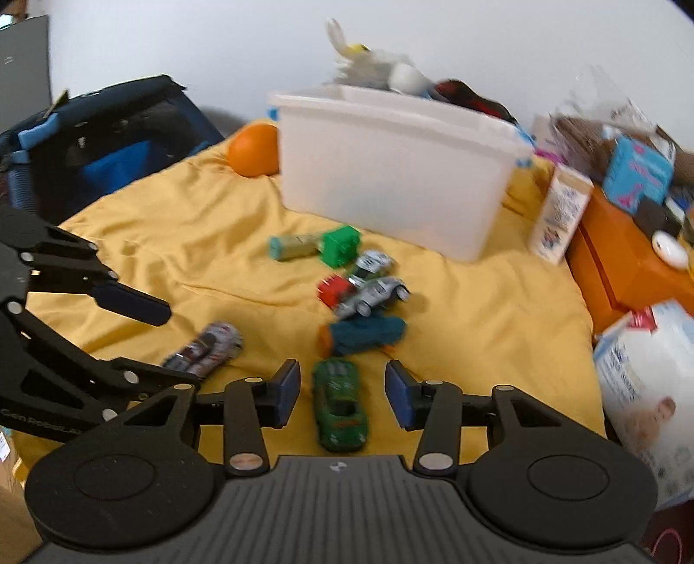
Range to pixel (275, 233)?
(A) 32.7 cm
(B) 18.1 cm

A

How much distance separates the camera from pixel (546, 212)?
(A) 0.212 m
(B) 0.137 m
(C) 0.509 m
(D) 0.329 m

D

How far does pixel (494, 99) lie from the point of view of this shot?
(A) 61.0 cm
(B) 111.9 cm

A

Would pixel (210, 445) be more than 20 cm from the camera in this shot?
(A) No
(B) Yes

A

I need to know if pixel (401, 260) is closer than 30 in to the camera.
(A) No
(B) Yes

B

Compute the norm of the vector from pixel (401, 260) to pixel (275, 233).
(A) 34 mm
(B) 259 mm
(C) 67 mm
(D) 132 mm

D

